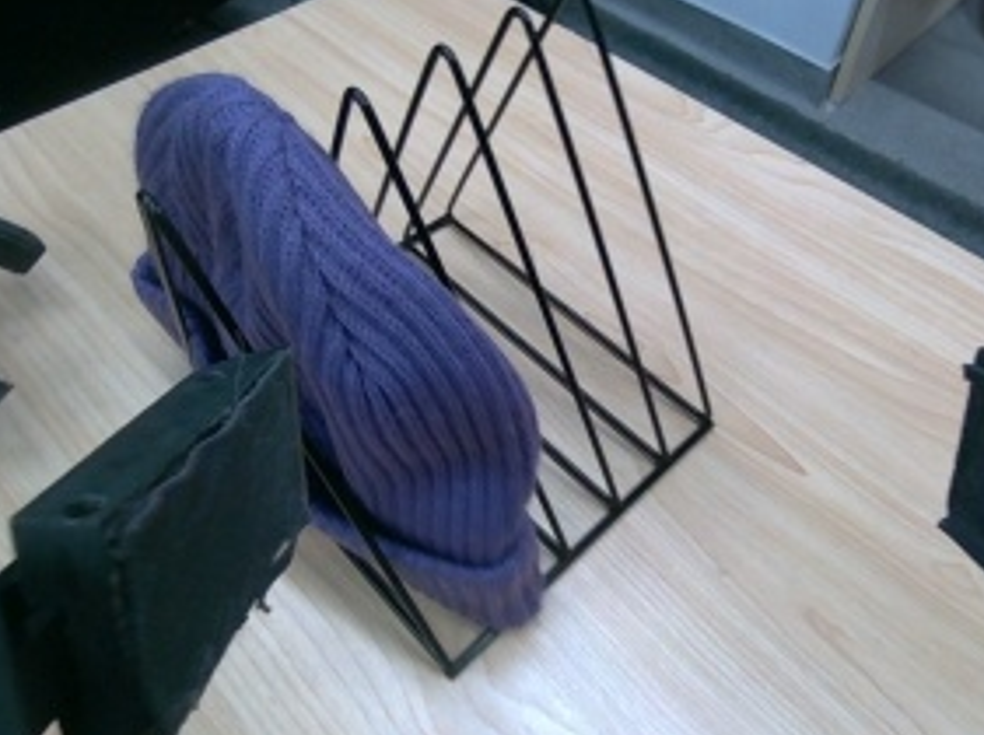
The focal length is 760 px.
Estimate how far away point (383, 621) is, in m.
0.298
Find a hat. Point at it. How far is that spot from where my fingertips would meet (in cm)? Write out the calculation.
Where the fingertips would meet: pixel (622, 376), depth ≈ 11.2 cm
Hat: pixel (348, 334), depth ≈ 19.9 cm
Forward = object depth − fingertip depth = 19.9 − 11.2 = 8.7 cm
Right of the fingertips ≈ -6.5 cm
Down from the fingertips ≈ -0.6 cm
Distance = √(forward² + right² + down²) = √(8.7² + (-6.5)² + (-0.6)²) = 10.9 cm
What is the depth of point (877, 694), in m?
0.287
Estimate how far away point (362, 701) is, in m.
0.280
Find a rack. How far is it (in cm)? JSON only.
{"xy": [576, 264], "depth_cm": 41.6}
